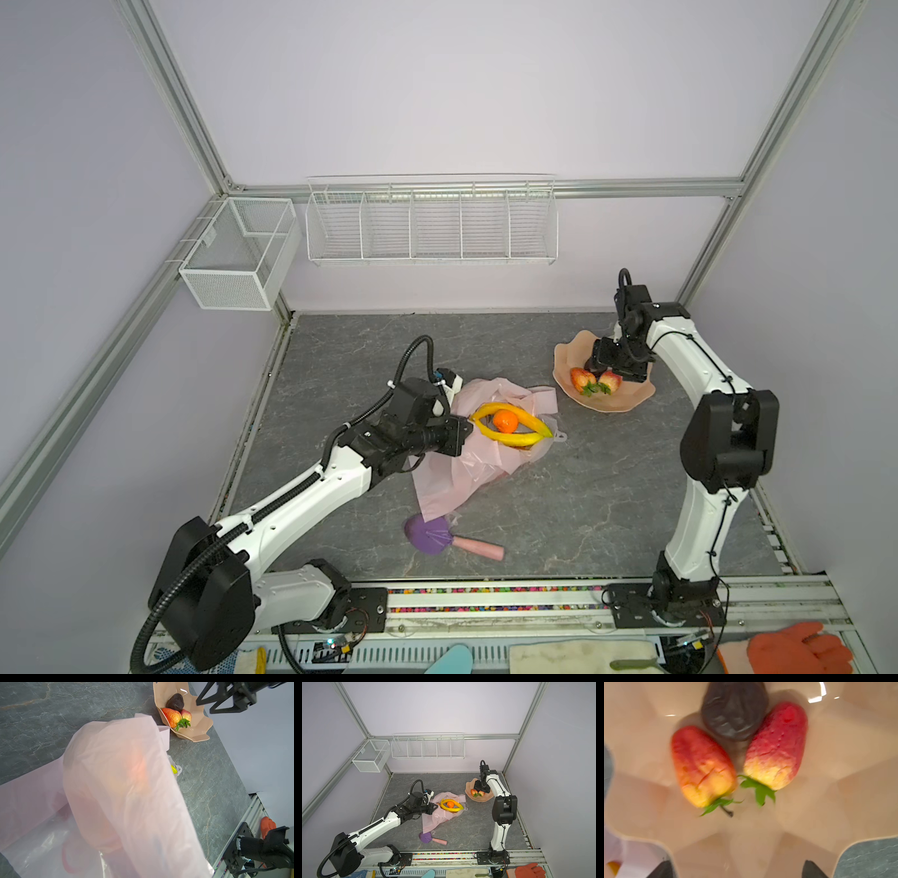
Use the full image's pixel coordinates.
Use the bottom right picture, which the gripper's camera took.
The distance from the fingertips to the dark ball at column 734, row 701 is 10.5 centimetres.
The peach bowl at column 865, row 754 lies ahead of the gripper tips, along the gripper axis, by 7.4 centimetres.
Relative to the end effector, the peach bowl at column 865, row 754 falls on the right.
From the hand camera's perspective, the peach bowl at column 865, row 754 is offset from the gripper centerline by 3.2 centimetres up.
